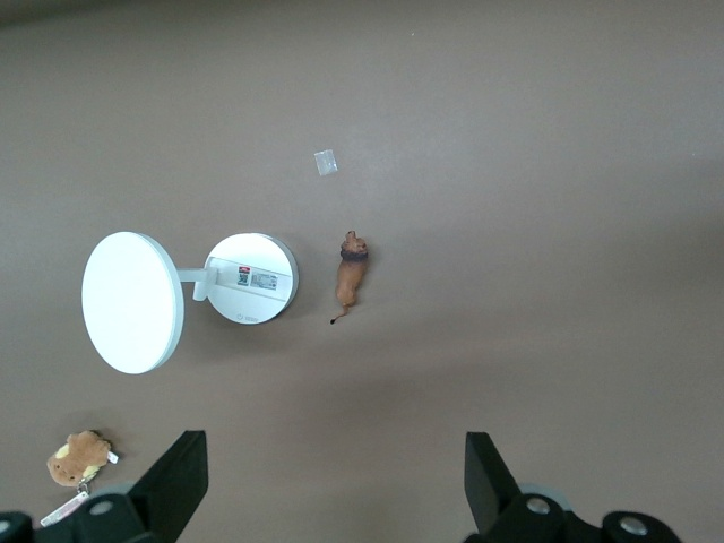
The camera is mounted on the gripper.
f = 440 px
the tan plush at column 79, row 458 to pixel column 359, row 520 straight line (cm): 40
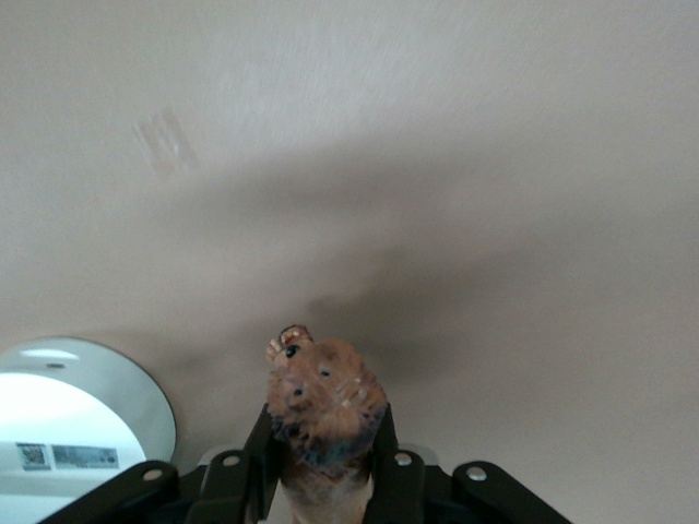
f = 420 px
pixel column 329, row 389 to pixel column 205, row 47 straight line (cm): 17
